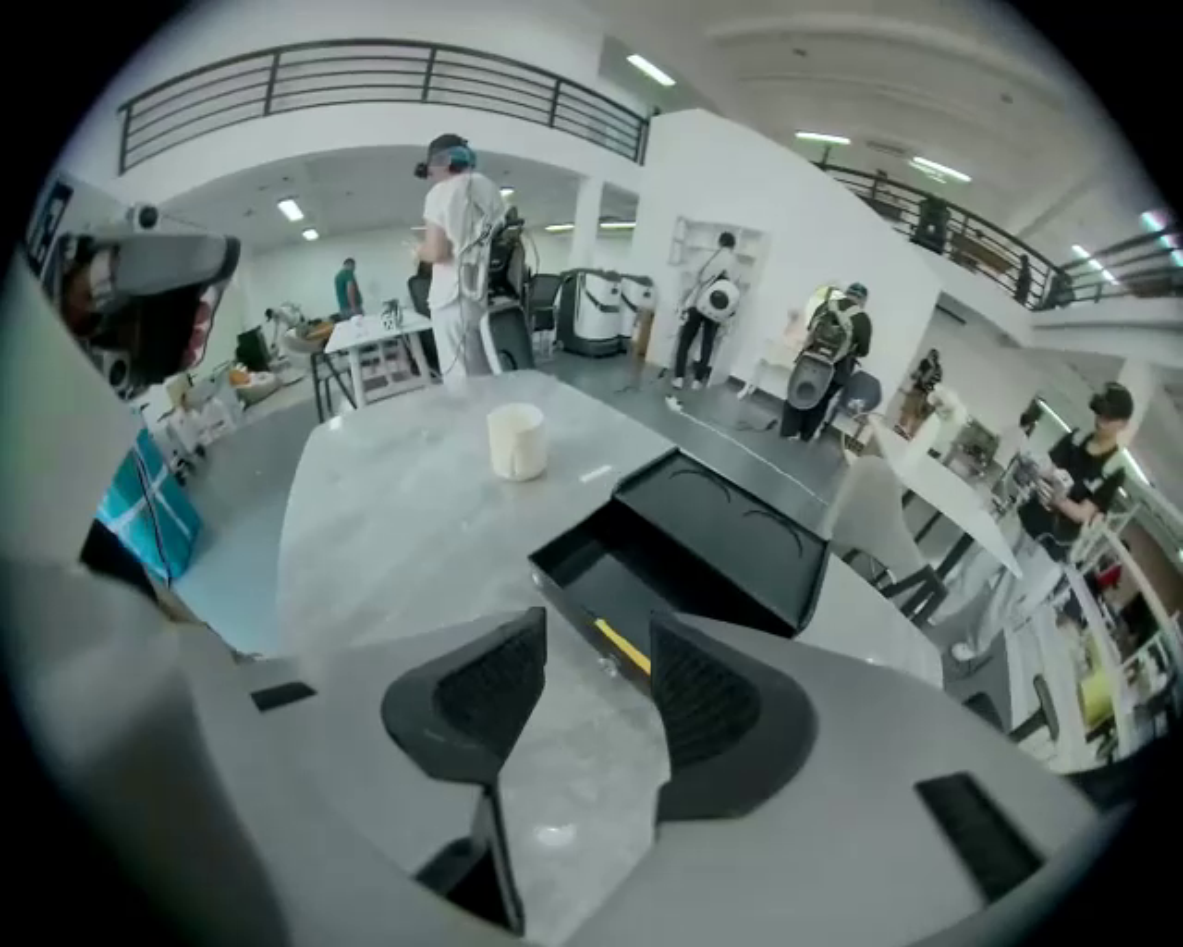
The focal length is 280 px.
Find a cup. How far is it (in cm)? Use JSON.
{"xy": [516, 444], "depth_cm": 38.1}
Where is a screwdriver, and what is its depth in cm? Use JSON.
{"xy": [621, 648], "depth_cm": 19.8}
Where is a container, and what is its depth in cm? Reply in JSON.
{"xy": [732, 546], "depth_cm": 28.2}
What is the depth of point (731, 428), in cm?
241.9
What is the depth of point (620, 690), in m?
0.218
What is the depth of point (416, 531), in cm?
33.1
